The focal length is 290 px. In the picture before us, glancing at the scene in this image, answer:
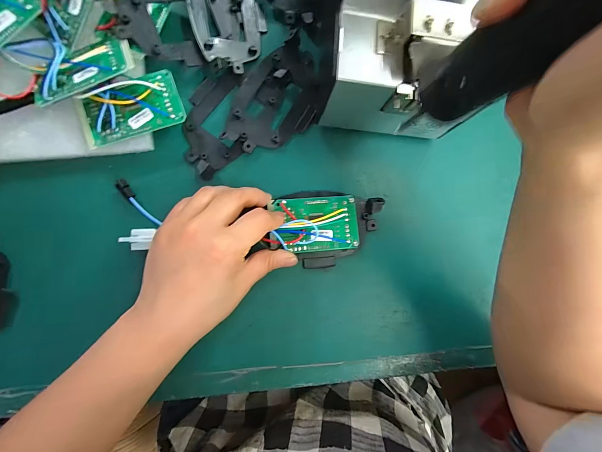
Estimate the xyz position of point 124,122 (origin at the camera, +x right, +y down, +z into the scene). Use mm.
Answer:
(-148, -87, 244)

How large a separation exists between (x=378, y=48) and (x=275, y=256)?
17.6cm

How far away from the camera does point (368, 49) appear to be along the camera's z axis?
0.686ft

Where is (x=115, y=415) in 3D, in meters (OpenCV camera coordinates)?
(-0.126, 0.129, 0.197)

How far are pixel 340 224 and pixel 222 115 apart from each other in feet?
0.487

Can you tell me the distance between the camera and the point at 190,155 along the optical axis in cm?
26.2

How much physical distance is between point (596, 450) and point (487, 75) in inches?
8.66

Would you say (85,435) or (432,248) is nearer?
(85,435)

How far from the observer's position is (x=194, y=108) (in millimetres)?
269

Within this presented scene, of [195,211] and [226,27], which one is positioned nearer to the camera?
[195,211]

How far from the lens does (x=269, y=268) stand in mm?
245

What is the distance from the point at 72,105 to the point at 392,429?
16.29 inches

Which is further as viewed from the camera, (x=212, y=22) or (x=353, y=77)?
(x=212, y=22)

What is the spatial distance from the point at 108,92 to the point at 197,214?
0.138 meters

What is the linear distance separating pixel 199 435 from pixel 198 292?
25.0 cm

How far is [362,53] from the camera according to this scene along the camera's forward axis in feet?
0.685

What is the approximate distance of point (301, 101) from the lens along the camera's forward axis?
0.282m

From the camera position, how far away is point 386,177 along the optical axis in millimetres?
281

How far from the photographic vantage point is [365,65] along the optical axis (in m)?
0.208

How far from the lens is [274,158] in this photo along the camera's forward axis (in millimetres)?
272

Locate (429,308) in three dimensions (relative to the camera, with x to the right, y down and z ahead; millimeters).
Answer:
(123, 79, 278)
